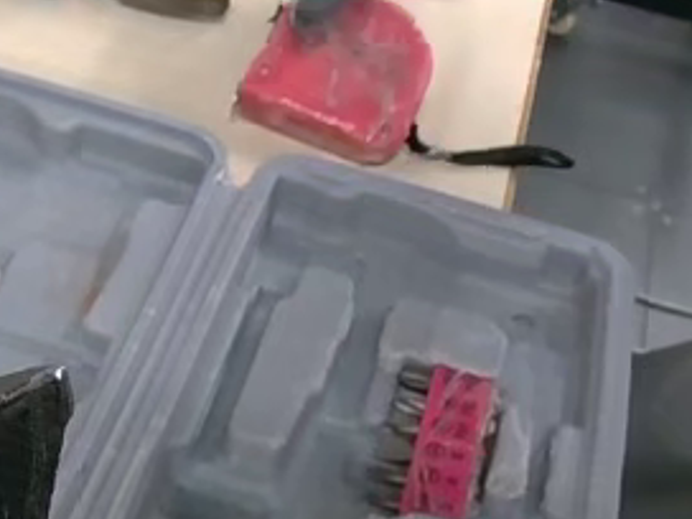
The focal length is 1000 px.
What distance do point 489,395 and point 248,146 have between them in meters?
0.127

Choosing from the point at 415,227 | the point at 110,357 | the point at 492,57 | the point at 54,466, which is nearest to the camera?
the point at 54,466

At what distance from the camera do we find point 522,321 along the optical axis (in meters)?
0.297

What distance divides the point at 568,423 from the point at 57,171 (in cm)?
17.3

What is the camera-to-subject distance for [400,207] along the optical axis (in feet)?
1.001

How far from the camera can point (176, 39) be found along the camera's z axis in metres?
0.373

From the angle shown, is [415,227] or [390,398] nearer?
[390,398]

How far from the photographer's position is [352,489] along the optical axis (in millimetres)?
249

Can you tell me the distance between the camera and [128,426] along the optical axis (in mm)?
243

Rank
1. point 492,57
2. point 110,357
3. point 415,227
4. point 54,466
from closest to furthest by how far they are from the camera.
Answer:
point 54,466, point 110,357, point 415,227, point 492,57

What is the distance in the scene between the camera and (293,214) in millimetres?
306

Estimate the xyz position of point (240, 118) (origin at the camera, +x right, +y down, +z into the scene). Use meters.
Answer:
(-0.037, -0.049, 0.347)

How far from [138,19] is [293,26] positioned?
0.076 meters

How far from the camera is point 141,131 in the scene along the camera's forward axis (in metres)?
0.315

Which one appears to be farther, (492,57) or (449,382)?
(492,57)

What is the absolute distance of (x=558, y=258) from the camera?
0.304m

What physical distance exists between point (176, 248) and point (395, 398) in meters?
0.075

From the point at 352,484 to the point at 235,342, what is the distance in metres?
0.050

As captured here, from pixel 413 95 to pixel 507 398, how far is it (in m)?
0.129

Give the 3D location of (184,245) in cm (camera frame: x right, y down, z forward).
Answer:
(-4.6, -0.4, 28.2)

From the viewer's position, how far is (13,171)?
0.309 m

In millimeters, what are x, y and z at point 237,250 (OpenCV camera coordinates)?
(-31, -3, 284)
